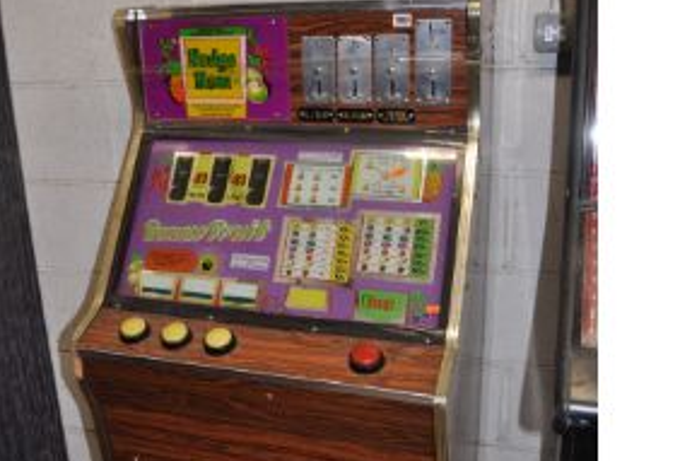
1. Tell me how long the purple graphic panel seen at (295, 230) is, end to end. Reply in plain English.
From one end to the other, the purple graphic panel seen at (295, 230) is roughly 0.57 meters.
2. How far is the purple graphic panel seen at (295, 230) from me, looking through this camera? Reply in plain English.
The distance between the lens and the purple graphic panel seen at (295, 230) is 1.75 meters.
